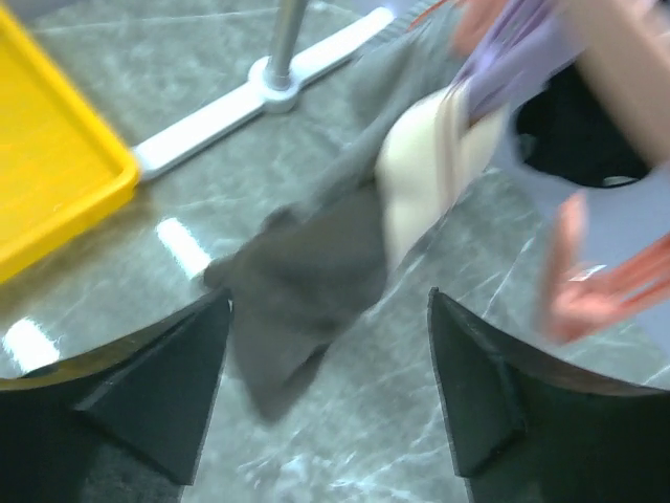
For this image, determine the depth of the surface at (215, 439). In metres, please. about 0.370 m
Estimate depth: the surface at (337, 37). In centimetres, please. about 51.1 cm
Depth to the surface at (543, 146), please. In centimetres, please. about 46.5 cm
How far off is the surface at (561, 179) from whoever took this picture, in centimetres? about 48.7 cm
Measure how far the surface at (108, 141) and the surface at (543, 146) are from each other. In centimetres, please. about 44.8 cm
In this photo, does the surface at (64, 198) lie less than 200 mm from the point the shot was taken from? no
